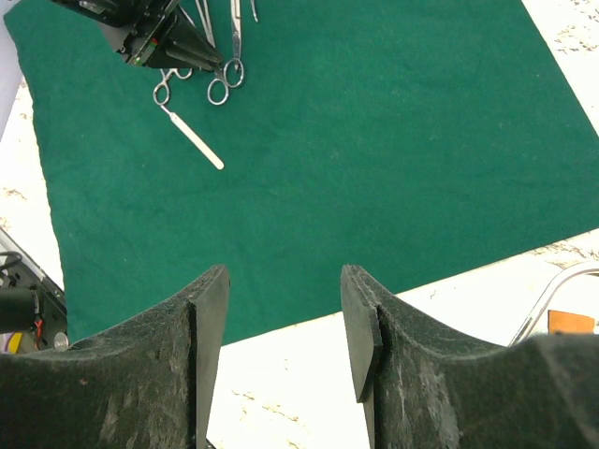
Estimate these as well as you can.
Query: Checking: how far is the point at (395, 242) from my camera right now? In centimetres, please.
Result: Roughly 30.3cm.
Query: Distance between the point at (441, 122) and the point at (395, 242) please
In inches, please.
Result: Roughly 4.1in.
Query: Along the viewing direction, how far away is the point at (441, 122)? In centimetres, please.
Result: Roughly 29.4cm.
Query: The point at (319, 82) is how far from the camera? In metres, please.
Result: Roughly 0.345m.
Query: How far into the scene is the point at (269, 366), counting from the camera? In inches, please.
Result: Roughly 13.8in.
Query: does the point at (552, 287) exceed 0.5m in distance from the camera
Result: No.
